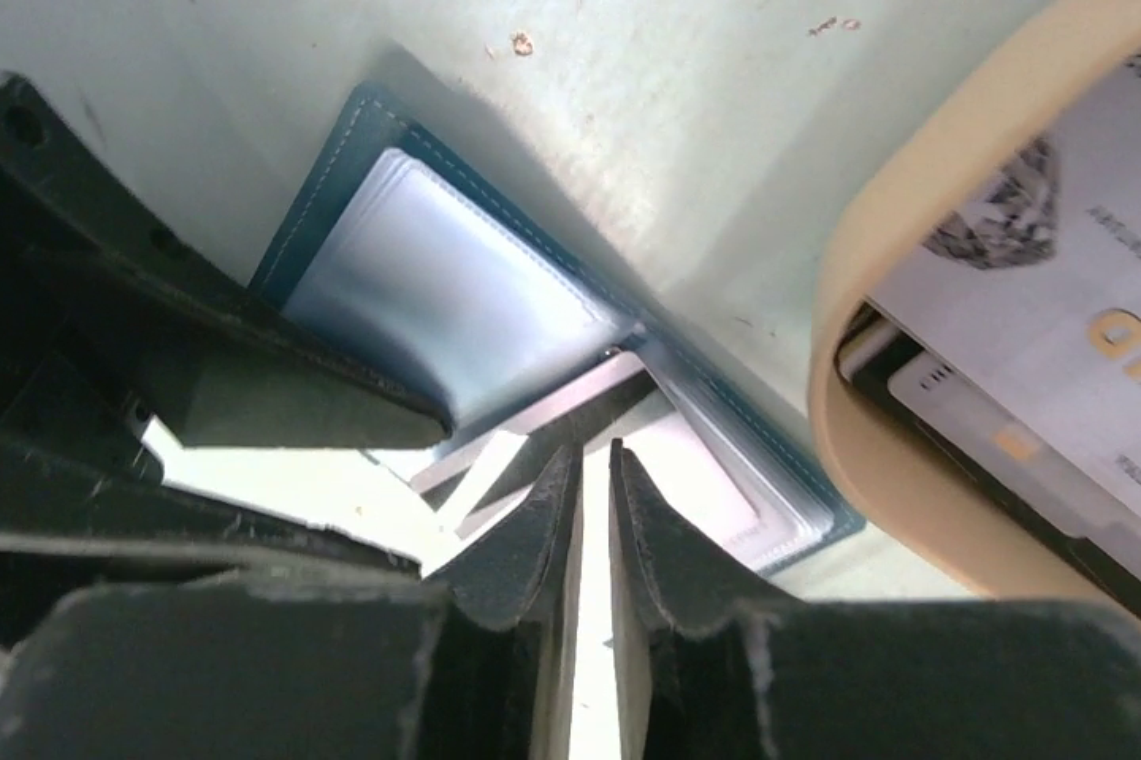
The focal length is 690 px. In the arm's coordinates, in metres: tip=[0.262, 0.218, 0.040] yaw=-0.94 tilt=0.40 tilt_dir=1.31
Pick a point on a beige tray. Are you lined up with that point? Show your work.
Beige tray: pixel (1083, 32)
Going straight down, the gripper lands at: (610, 417)
Error right in the image ≈ 0.065 m
Error up in the image ≈ 0.087 m
Image right, in the arm's axes = (cos(yaw), sin(yaw)) = (cos(-0.94), sin(-0.94)) = (0.590, -0.808)
Image up, in the arm's axes = (-sin(yaw), cos(yaw)) = (0.808, 0.590)
Move = error right × image right + error up × image up = 0.065 × (0.590, -0.808) + 0.087 × (0.808, 0.590) = (0.109, -0.001) m
New position = tip + move = (0.262, 0.218) + (0.109, -0.001) = (0.371, 0.217) m
Distance to move = √(0.109² + (-0.001)²) = 0.109 m
Lined up (within 0.02 m)? 0.109 ≥ 0.02, so no
